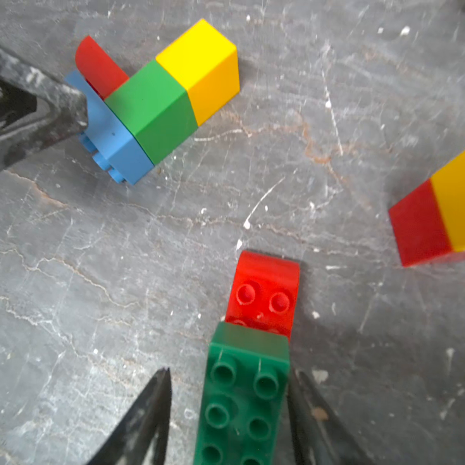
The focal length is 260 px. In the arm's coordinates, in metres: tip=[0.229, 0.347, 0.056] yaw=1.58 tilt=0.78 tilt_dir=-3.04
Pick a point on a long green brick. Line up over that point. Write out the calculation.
Long green brick: pixel (243, 403)
Where the gripper would land: (234, 381)
Offset right in the image: about 0.004 m
Offset up in the image: about -0.007 m
Image right, in the arm's axes = (cos(yaw), sin(yaw)) = (cos(1.58), sin(1.58)) = (-0.009, 1.000)
Image up, in the arm's axes = (-sin(yaw), cos(yaw)) = (-1.000, -0.009)
Move = offset right * image right + offset up * image up = 0.004 * (-0.009, 1.000) + (-0.007) * (-1.000, -0.009) = (0.007, 0.004) m
Target = tip + move = (0.229, 0.347) + (0.007, 0.004) = (0.236, 0.351) m
Length of the move = sqrt(0.007^2 + 0.004^2) = 0.008 m
Already lined up (within 0.02 m)? 0.008 < 0.02, so yes
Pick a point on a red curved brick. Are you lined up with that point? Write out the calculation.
Red curved brick: pixel (263, 290)
Where the gripper would land: (234, 381)
Offset right in the image: about 0.012 m
Offset up in the image: about 0.033 m
Image right, in the arm's axes = (cos(yaw), sin(yaw)) = (cos(1.58), sin(1.58)) = (-0.009, 1.000)
Image up, in the arm's axes = (-sin(yaw), cos(yaw)) = (-1.000, -0.009)
Move = offset right * image right + offset up * image up = 0.012 * (-0.009, 1.000) + 0.033 * (-1.000, -0.009) = (-0.033, 0.012) m
Target = tip + move = (0.229, 0.347) + (-0.033, 0.012) = (0.196, 0.359) m
Length of the move = sqrt((-0.033)^2 + 0.012^2) = 0.035 m
Lined up (within 0.02 m)? 0.035 >= 0.02, so no
